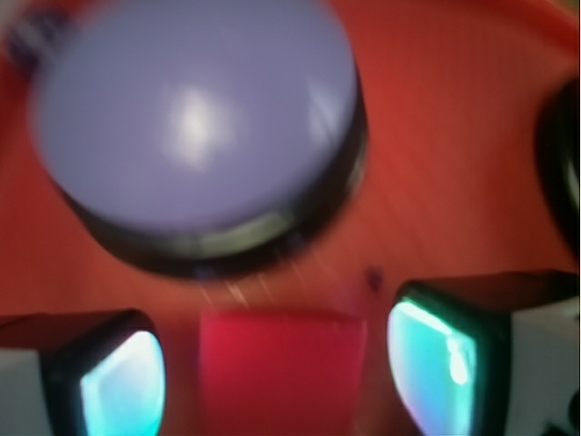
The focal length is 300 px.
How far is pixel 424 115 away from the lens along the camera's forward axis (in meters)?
0.097

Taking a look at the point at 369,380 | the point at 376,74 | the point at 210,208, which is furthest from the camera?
the point at 376,74

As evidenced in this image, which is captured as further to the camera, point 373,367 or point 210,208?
point 373,367

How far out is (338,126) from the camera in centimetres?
6.0

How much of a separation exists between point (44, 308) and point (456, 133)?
0.141 metres

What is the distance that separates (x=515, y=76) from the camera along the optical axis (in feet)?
0.329

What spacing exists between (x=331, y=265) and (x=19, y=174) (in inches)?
4.28

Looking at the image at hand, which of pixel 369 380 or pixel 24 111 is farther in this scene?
pixel 24 111

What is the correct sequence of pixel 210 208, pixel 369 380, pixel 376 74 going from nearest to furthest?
pixel 210 208, pixel 369 380, pixel 376 74

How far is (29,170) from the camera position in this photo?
0.096m

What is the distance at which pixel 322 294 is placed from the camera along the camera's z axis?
85 millimetres

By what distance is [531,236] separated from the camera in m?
0.086

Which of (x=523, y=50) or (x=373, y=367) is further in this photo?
(x=523, y=50)

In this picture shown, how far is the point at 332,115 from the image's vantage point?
6.0cm

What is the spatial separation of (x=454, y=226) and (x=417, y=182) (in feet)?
0.057

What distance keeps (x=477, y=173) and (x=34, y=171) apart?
0.146 meters

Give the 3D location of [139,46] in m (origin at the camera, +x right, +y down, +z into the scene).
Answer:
(-0.029, -0.037, 0.060)

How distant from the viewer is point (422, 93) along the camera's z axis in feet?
0.323

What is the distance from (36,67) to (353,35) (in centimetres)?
10.9

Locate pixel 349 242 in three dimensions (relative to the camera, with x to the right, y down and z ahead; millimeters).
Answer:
(22, 6, 88)

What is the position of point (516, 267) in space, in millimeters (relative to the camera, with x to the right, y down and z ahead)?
(72, 13, 84)

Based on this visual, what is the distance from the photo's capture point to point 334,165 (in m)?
0.066

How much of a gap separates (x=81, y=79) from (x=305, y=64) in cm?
4.7
